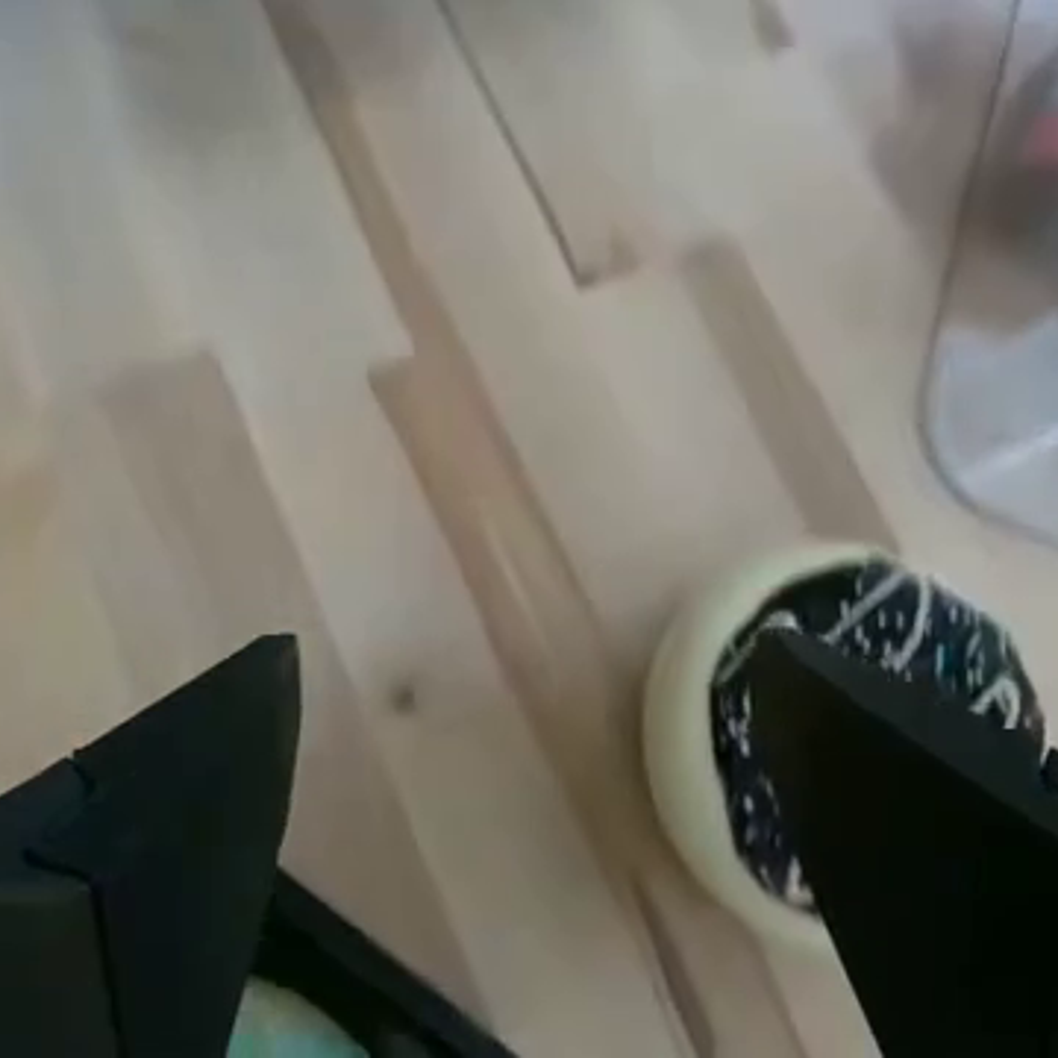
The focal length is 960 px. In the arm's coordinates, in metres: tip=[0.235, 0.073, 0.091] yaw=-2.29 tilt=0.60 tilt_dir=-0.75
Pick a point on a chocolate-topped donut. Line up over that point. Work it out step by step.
Chocolate-topped donut: at (897, 615)
Where the gripper would land: (500, 721)
Gap right in the image ~ 0.078 m
Gap up in the image ~ 0.020 m
Image right, in the arm's axes = (cos(yaw), sin(yaw)) = (cos(-2.29), sin(-2.29)) = (-0.659, -0.752)
Image up, in the arm's axes = (-sin(yaw), cos(yaw)) = (0.752, -0.659)
Move = gap right * image right + gap up * image up = 0.078 * (-0.659, -0.752) + 0.020 * (0.752, -0.659) = (-0.036, -0.072) m
New position = tip + move = (0.235, 0.073) + (-0.036, -0.072) = (0.199, 0.001) m
Length of the move = sqrt((-0.036)**2 + (-0.072)**2) = 0.080 m
Lined up already (within 0.02 m)? 0.080 >= 0.02, so no
